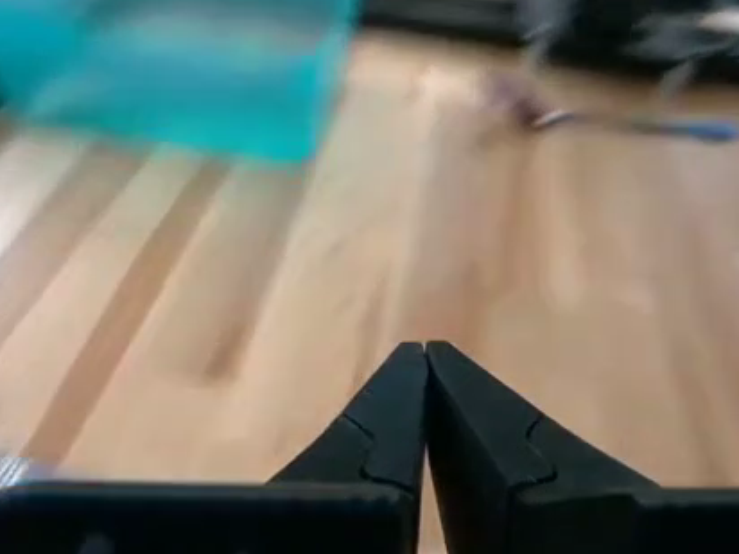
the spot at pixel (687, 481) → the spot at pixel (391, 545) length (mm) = 204
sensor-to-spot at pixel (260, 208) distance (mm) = 286
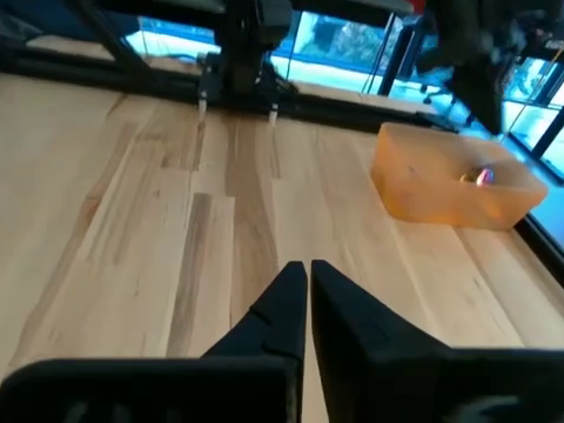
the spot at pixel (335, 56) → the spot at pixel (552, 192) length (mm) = 1904
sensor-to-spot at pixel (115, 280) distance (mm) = 306
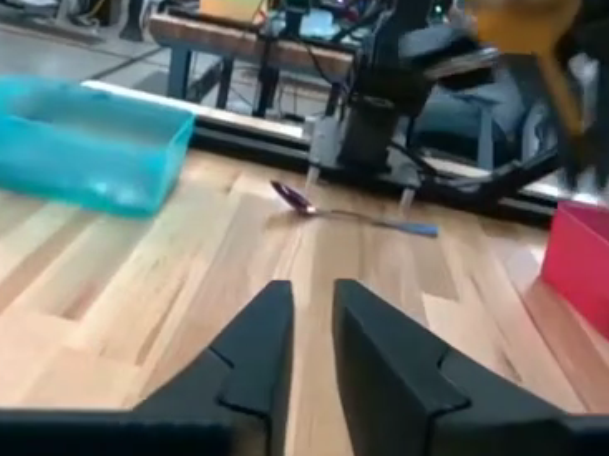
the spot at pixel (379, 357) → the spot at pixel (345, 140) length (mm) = 547
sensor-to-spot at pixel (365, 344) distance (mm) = 80
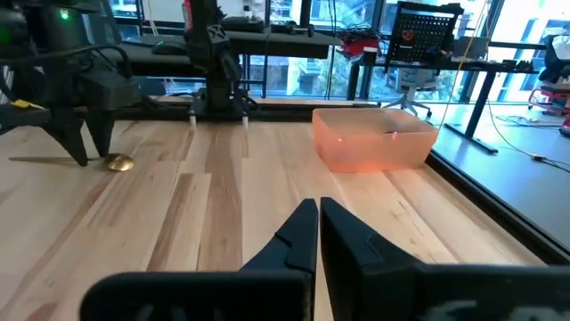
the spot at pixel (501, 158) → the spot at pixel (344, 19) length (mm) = 2135
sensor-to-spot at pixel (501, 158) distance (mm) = 2650
